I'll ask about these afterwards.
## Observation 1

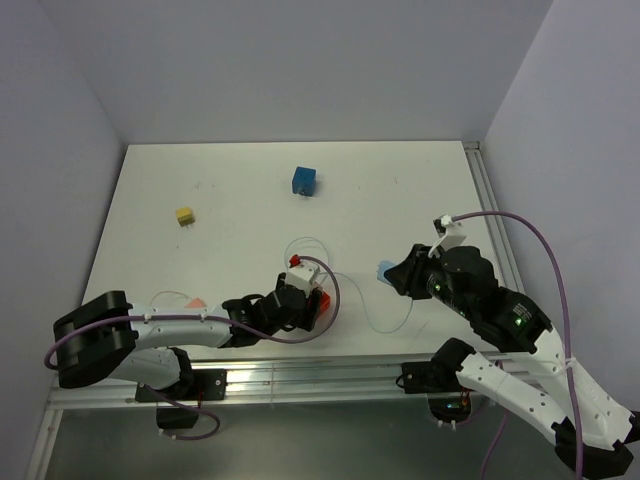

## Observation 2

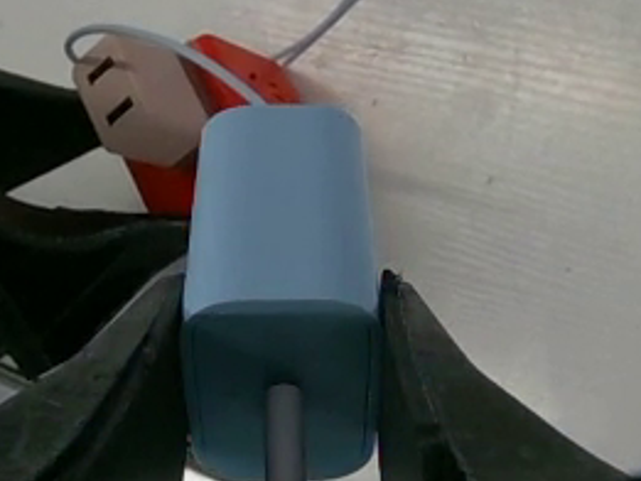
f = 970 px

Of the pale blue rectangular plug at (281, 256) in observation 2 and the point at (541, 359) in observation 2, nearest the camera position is the pale blue rectangular plug at (281, 256) in observation 2.
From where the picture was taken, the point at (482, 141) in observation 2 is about 14.8 inches away.
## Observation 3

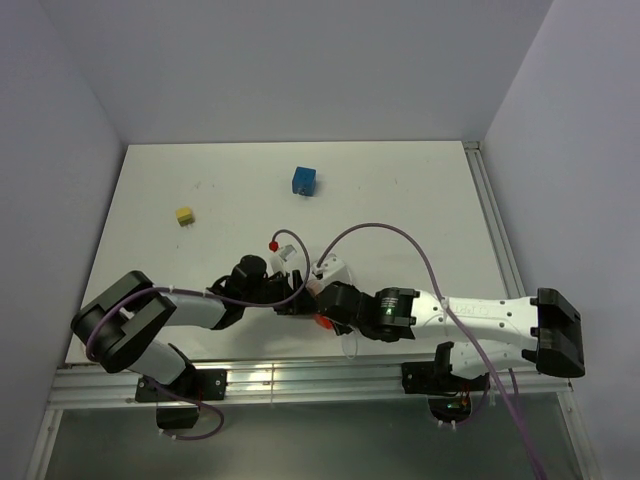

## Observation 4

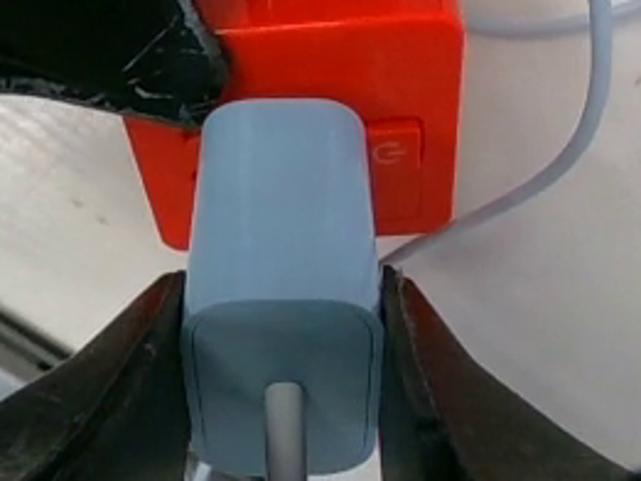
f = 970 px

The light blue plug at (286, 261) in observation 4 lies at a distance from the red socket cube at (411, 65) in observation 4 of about 1.7 inches.
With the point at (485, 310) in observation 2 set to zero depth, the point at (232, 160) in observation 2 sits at -9.0 inches.
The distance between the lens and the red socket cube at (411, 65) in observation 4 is 6.0 inches.
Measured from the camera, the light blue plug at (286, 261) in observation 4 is 5.0 inches away.
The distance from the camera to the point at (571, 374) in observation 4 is 9.8 inches.
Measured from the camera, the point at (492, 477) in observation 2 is 3.0 inches away.
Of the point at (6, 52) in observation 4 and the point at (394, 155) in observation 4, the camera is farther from the point at (394, 155) in observation 4.
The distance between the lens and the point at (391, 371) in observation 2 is 4.7 inches.
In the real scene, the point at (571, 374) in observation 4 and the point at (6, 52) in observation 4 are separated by 6.6 inches, point to point.
